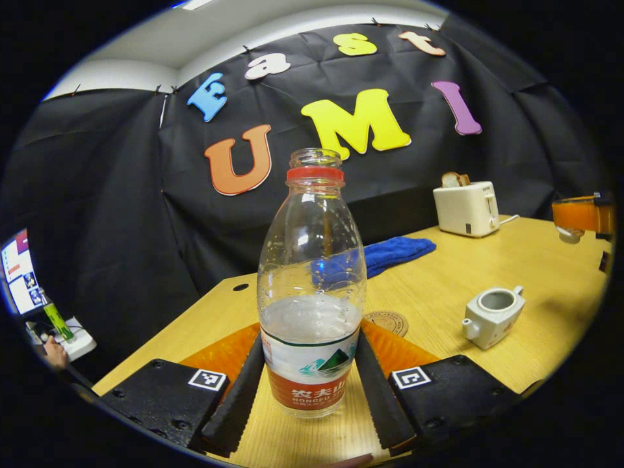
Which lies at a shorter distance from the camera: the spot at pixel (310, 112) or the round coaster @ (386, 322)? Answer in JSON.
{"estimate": "round coaster @ (386, 322)"}

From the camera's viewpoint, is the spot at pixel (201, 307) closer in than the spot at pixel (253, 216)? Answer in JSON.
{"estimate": true}

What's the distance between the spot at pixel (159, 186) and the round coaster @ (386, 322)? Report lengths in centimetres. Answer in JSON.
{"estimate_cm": 94.6}

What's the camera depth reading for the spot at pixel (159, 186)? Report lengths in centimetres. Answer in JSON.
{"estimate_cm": 69.1}

